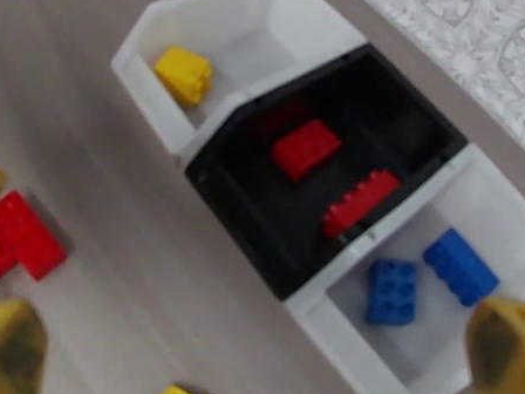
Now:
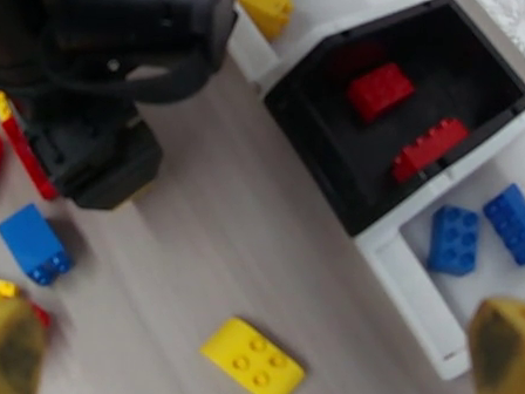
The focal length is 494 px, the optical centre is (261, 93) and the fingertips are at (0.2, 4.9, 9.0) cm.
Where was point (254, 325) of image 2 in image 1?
[192, 392]
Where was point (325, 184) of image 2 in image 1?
[250, 251]
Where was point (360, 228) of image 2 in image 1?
[289, 291]
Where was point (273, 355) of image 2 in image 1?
out of view
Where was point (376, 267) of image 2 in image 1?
[308, 330]
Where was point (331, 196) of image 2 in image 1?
[257, 263]
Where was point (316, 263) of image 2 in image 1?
[250, 327]
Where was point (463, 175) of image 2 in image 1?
[397, 225]
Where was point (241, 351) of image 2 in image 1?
out of view
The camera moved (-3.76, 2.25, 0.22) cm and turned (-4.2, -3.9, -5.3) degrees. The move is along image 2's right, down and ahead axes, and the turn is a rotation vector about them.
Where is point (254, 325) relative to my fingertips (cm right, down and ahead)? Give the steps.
In image 1: (192, 392)
Lens distortion: too large to triangulate
Estimated depth ≈ 29.4 cm
Right of the camera ≈ -0.4 cm
Down from the camera ≈ 15.1 cm
From the fingertips = (right, down, depth) − fingertips = (-0.4, 15.1, 29.4) − (0.2, 4.9, 9.0) = (-0.6, 10.2, 20.4) cm
If I closed now, would that point be between the fingertips? no
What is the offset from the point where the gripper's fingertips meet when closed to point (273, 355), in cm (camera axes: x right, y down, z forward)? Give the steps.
In image 1: out of view, so can't triangulate
Estimated depth ≈ 26.7 cm
Right of the camera ≈ 0.8 cm
Down from the camera ≈ 15.9 cm
From the fingertips = (right, down, depth) − fingertips = (0.8, 15.9, 26.7) − (0.2, 4.9, 9.0) = (0.6, 11.0, 17.7) cm
If I closed now, would that point be between the fingertips? no
